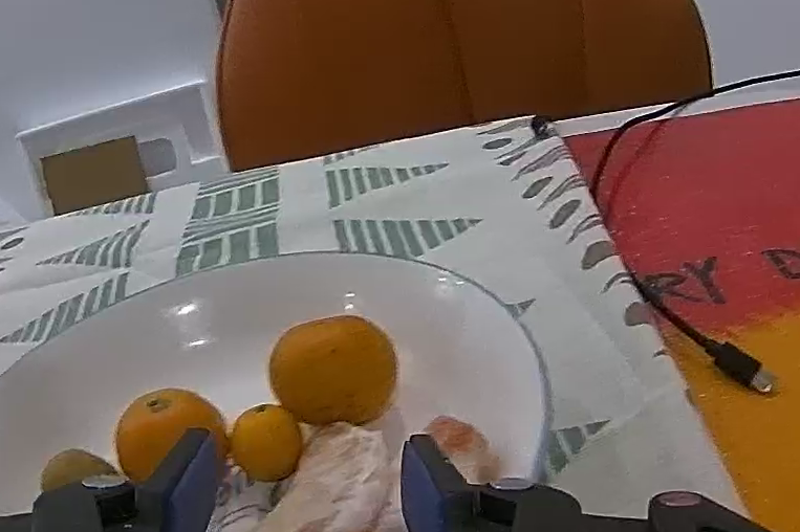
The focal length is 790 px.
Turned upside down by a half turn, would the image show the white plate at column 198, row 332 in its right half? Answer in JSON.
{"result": "yes"}
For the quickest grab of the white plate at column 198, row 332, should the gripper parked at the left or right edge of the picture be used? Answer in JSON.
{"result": "left"}
